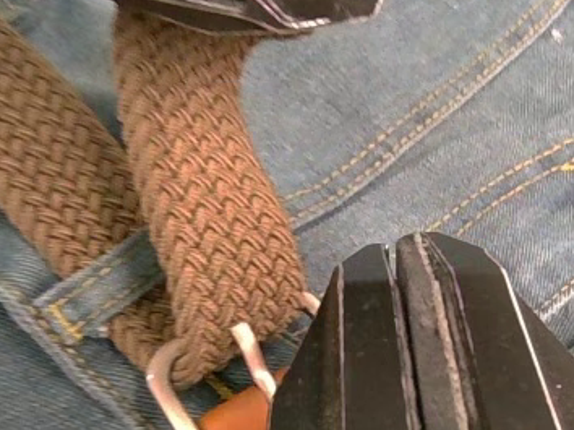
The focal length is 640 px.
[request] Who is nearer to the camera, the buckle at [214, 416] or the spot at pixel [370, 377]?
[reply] Going with the spot at pixel [370, 377].
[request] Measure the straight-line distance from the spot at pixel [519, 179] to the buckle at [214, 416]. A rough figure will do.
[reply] About 12 centimetres, straight-line.
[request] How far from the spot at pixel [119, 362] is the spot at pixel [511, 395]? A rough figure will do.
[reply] ~11 centimetres
